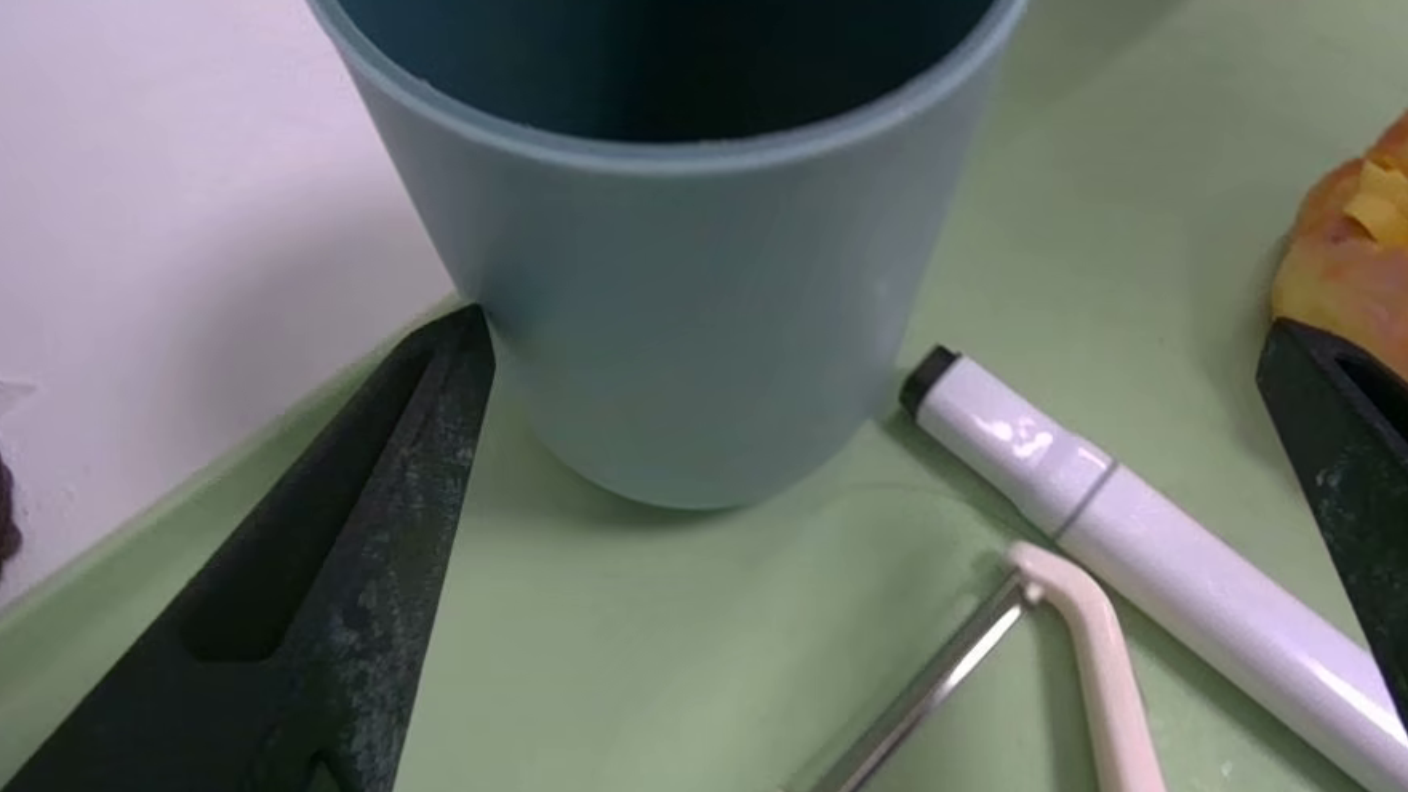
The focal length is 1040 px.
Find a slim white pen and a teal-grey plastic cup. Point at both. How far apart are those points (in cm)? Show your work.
Slim white pen: at (1212, 599), depth ≈ 16.5 cm
Teal-grey plastic cup: at (719, 282), depth ≈ 9.7 cm
Gap in the image plane ≈ 8.6 cm
Depth gap = 16.5 - 9.7 = 6.8 cm
Total distance = √(gap in the image plane² + depth gap²) = √(8.6² + 6.8²) = 11.0 cm
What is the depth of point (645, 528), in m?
0.18
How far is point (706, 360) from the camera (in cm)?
11.4
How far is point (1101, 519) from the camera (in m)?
0.17
